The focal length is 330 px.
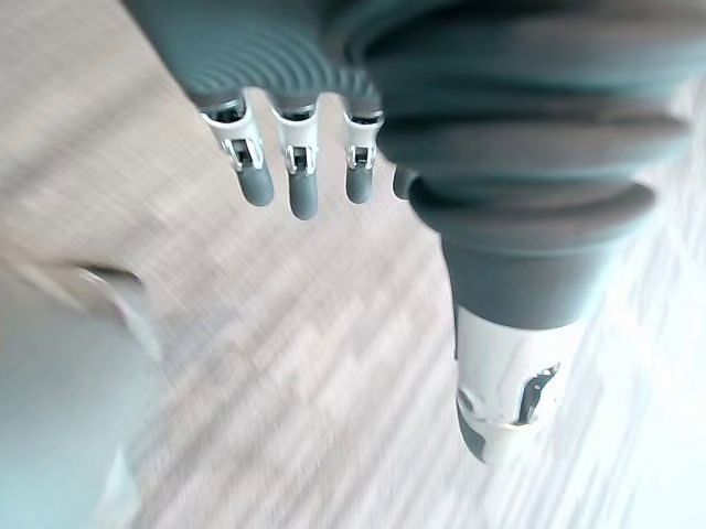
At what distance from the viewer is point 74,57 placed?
42.9 cm

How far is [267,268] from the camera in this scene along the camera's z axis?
0.560 m

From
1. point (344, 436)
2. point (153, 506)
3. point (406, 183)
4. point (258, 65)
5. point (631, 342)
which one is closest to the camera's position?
point (258, 65)

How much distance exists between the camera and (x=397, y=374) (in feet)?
2.264

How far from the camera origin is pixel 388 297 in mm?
679

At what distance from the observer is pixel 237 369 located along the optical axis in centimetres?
53.5

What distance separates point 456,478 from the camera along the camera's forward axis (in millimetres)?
765

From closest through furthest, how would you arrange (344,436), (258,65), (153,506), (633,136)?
1. (633,136)
2. (258,65)
3. (153,506)
4. (344,436)

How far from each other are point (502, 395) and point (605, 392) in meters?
1.179

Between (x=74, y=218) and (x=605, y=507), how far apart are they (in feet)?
4.780

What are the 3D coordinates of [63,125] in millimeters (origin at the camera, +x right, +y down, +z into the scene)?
(-384, -190, 427)

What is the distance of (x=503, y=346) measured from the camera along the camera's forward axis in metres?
0.061

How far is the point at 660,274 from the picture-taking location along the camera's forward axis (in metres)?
1.088

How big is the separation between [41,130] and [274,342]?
41.8cm

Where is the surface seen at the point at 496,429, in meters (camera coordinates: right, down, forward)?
(0.043, 0.049, 0.106)

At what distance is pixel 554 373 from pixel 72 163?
57.5cm

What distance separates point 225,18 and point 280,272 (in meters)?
0.518

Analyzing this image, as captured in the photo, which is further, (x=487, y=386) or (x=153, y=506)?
(x=153, y=506)

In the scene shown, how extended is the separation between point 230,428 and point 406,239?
0.468 metres

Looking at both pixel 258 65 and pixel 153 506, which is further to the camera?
pixel 153 506

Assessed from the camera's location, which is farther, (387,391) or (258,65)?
(387,391)

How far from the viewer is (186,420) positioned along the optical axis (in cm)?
49.7

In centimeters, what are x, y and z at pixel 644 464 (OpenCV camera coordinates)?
(91.9, 62.5, 107.8)
